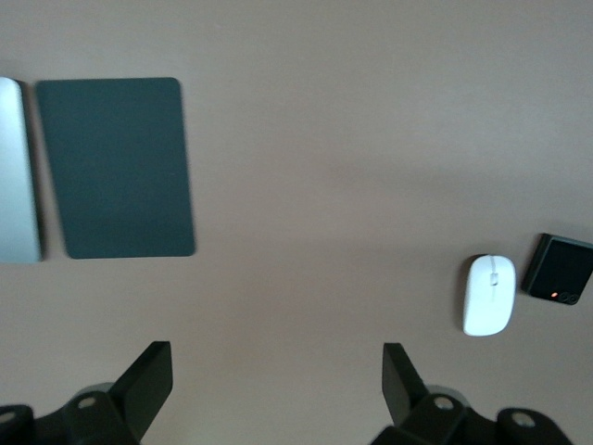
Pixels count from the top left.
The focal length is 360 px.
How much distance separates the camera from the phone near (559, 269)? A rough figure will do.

45 centimeters

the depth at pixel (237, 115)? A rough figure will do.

41 centimeters

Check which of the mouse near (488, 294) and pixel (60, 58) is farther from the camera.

The mouse near (488, 294)

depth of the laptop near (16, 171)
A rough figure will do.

41 centimeters

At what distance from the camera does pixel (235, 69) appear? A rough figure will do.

40 centimeters

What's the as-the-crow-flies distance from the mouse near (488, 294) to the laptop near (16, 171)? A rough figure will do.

58 centimeters

